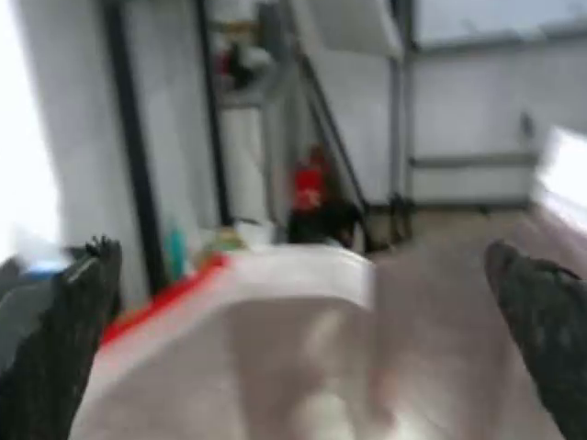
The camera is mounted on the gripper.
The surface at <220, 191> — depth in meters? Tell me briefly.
It's 1.44 m away.
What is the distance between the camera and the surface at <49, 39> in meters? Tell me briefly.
About 0.76 m from the camera.
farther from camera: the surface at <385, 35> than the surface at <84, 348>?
Yep
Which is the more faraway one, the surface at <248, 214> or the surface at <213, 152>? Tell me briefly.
The surface at <248, 214> is the more distant one.
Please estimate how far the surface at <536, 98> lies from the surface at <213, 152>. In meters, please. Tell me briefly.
It's about 2.40 m.
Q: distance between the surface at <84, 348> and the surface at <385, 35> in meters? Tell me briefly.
The distance is about 1.59 m.
